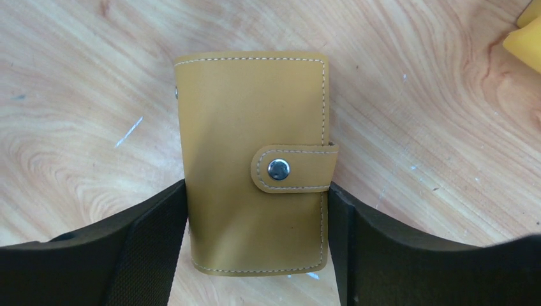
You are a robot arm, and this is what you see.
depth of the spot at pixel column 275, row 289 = 16 cm
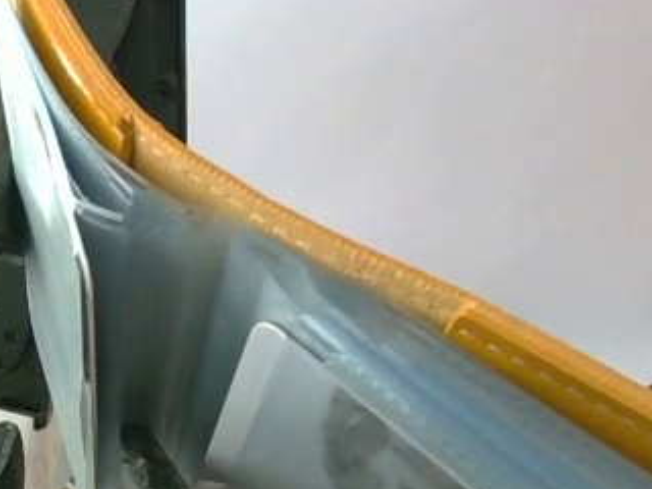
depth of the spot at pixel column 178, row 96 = 24 cm
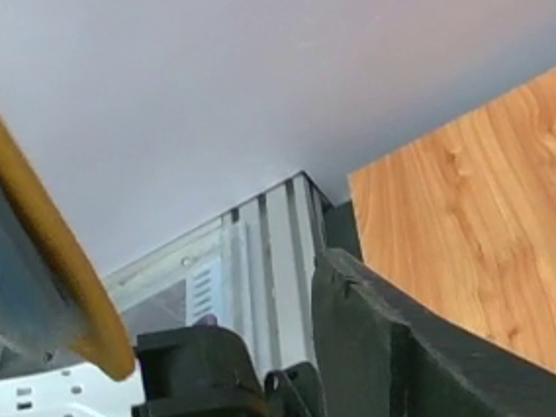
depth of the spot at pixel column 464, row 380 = 9 cm
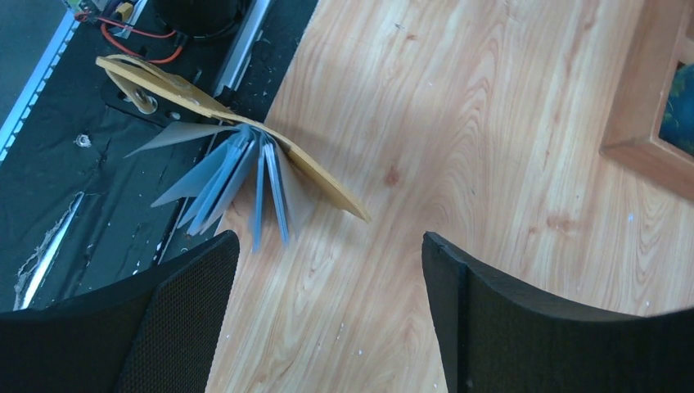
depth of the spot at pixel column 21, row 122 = 25 cm
